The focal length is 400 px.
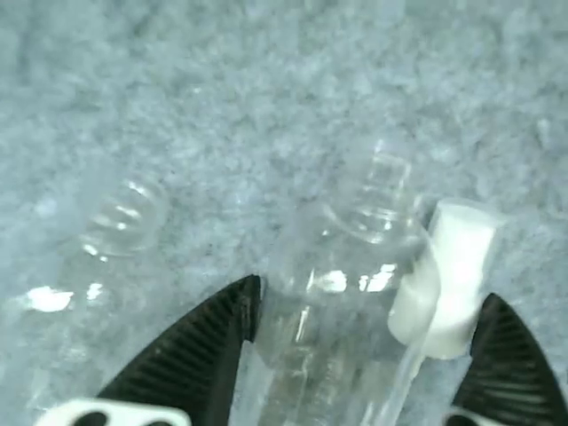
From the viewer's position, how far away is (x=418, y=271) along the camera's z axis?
111 mm

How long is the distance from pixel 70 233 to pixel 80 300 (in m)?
0.024

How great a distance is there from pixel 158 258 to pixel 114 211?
1.9 centimetres

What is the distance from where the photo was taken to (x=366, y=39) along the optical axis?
0.095 metres

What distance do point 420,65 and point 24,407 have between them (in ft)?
0.595

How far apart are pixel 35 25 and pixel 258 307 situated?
91mm

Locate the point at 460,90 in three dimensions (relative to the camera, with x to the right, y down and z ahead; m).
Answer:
(0.041, -0.030, 0.099)

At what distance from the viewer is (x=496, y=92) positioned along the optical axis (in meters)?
0.099

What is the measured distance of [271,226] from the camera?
0.381ft

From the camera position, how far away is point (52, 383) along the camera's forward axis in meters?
0.145

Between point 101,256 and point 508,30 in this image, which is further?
point 101,256

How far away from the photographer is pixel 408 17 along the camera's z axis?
0.092m

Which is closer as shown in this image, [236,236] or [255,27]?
[255,27]

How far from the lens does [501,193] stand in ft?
0.361

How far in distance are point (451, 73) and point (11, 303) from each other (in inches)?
5.83

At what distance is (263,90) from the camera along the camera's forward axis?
0.328ft

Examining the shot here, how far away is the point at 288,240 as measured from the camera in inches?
4.58

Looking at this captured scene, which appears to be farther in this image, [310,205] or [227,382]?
[310,205]

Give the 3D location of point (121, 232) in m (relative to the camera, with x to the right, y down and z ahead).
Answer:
(-0.051, 0.006, 0.118)

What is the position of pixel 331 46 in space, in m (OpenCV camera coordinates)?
(0.009, -0.040, 0.095)

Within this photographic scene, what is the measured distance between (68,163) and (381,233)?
3.46 inches
